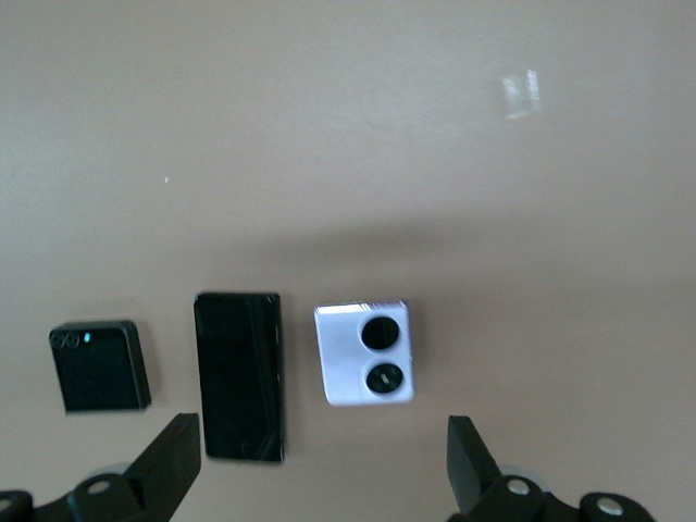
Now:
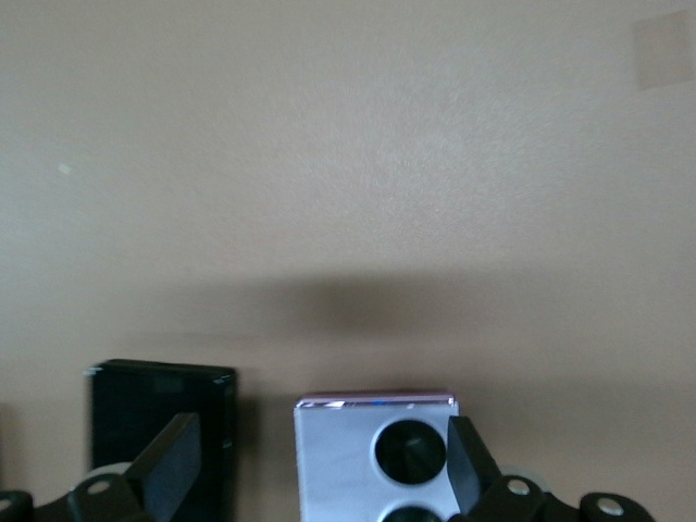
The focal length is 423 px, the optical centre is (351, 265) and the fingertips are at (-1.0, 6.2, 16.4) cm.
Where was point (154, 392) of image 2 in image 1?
[233, 307]
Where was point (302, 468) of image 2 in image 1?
[320, 345]
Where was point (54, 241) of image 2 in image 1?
[164, 223]
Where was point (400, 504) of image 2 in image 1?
[374, 360]
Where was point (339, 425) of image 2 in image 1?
[340, 320]
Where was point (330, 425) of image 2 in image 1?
[334, 320]
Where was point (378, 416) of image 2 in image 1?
[363, 312]
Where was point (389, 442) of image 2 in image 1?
[369, 328]
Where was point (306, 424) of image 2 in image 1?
[320, 321]
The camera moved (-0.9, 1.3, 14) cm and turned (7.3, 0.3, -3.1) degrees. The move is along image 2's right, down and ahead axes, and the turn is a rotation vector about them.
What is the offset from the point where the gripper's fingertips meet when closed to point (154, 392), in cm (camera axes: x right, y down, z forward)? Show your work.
Match in image 1: (233, 307)
Lens distortion: small
With the camera's turn undone = (233, 307) rotated by (-7.3, -0.3, 3.1) degrees = (225, 356)
Parallax in x = 225 − 154 = 71 px
Pixels from centre = 225 − 351 = -126 px
Depth = (focal length × move right − pixels from centre × move ahead) ÷ parallax = (423 × (-0.9) − (-126) × 14) ÷ 71 = (-380.7 − (-1764)) ÷ 71 = 1383.3 ÷ 71 = 19.5 cm
Right of the camera = (x − centre x) × depth ÷ focal length = (154 − 351) × 19.5 ÷ 423 = -9.1 cm
Down from the camera = (y − centre y) × depth ÷ focal length = (392 − 265) × 19.5 ÷ 423 = 5.9 cm
Offset = (right, down, depth) − fingertips = (-9.1, 5.9, 19.5) − (-1.0, 6.2, 16.4) = (-8.1, -0.3, 3.1) cm
If I closed now, would that point be between the fingertips? no
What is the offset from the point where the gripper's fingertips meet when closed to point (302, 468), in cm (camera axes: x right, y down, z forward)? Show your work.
Match in image 1: (320, 345)
Lens distortion: small
With the camera's turn undone = (320, 345) rotated by (-7.3, -0.3, 3.1) degrees = (311, 401)
Parallax in y = 401 − 468 = -67 px
Pixels from centre = 401 − 265 = 136 px
Depth = (focal length × move down − pixels from centre × move ahead) ÷ parallax = (423 × 1.3 − 136 × 14) ÷ (-67) = (549.9 − 1904) ÷ (-67) = -1354.1 ÷ (-67) = 20.2 cm
Right of the camera = (x − centre x) × depth ÷ focal length = (302 − 351) × 20.2 ÷ 423 = -2.3 cm
Down from the camera = (y − centre y) × depth ÷ focal length = (468 − 265) × 20.2 ÷ 423 = 9.7 cm
Offset = (right, down, depth) − fingertips = (-2.3, 9.7, 20.2) − (-1.0, 6.2, 16.4) = (-1.3, 3.5, 3.8) cm
If I closed now, would that point be between the fingertips? no
